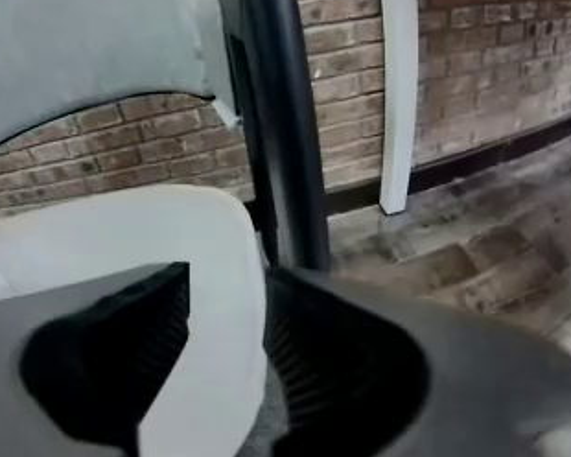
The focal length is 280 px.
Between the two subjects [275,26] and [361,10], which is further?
[361,10]

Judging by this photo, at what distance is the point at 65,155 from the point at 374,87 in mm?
782

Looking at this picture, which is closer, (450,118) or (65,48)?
(65,48)

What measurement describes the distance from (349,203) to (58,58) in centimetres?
76.7

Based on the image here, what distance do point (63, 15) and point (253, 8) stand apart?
351 millimetres

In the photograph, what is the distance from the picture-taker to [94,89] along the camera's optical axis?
28.1cm

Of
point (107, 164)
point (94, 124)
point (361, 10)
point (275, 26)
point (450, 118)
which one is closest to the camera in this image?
point (275, 26)

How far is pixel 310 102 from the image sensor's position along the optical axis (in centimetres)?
9.7

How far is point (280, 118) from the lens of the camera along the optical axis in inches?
3.86

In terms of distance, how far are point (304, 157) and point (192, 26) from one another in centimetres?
20.2

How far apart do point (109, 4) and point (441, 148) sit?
866mm

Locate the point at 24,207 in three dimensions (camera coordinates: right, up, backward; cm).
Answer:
(-78.3, 0.2, -64.1)

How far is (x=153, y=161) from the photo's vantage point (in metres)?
0.609

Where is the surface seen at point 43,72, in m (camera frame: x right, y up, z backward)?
(-0.326, 0.188, -0.243)

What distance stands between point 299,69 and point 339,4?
521mm

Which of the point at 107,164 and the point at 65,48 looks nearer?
the point at 65,48

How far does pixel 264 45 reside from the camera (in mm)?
80

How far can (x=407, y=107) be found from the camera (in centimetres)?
57.3

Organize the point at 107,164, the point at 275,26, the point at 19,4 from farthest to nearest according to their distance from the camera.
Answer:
the point at 107,164 → the point at 19,4 → the point at 275,26

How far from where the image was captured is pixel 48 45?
0.733 ft

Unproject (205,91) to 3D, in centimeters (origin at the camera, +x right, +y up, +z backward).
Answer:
(-8.0, 13.8, -25.2)

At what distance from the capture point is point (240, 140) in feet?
2.019

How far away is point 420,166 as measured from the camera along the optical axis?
0.787 m
